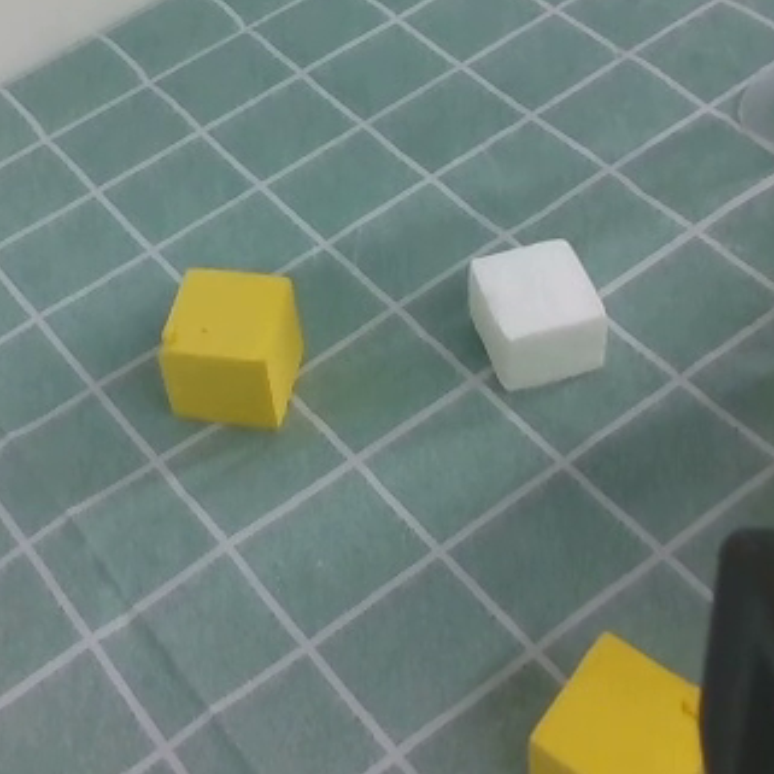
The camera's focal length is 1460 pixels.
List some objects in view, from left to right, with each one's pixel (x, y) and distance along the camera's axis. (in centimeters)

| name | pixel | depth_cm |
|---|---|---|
| yellow cube | [232, 343] | 45.5 |
| white cube | [538, 314] | 45.3 |

